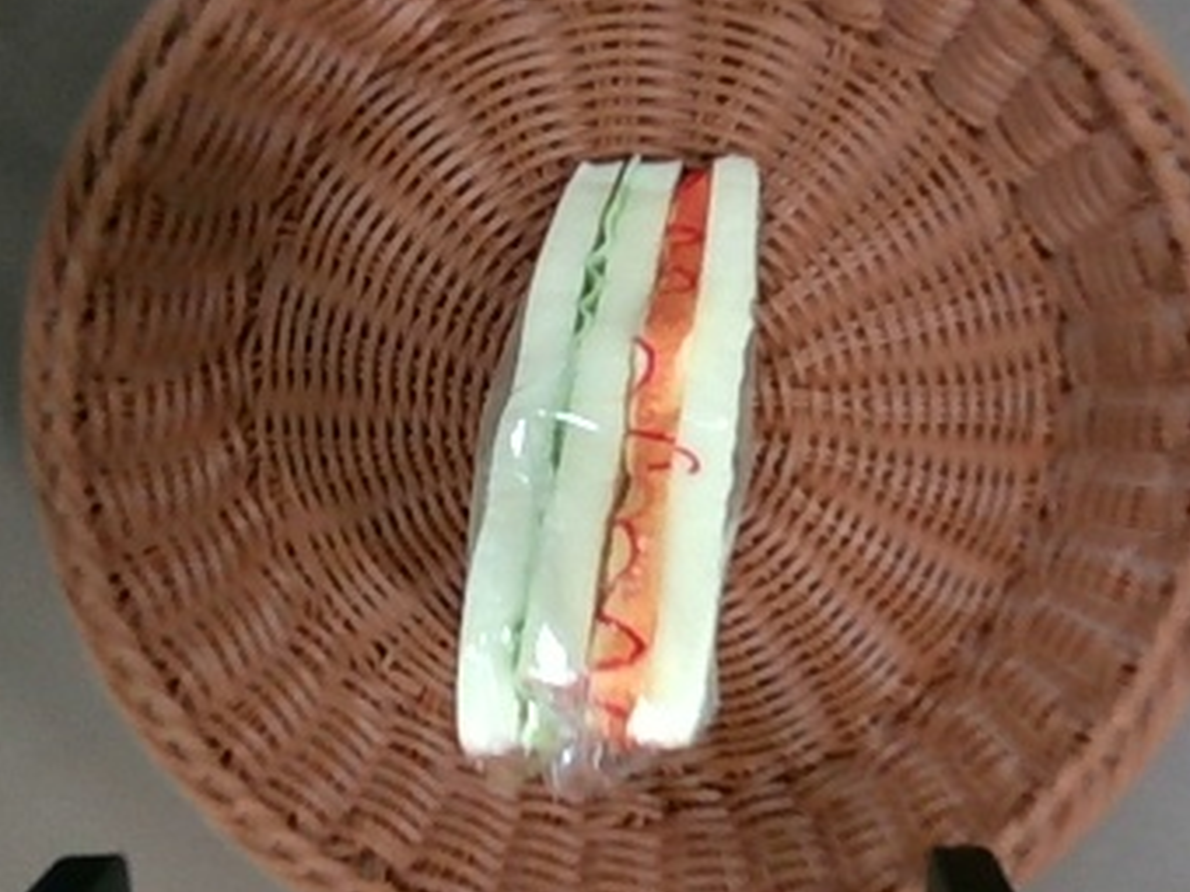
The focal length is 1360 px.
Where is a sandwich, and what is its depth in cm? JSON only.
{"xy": [607, 473], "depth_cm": 28.0}
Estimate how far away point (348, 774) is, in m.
0.36
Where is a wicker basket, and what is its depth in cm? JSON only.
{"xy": [1048, 197], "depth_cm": 33.8}
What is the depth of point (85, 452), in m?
0.33
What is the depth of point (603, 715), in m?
0.26
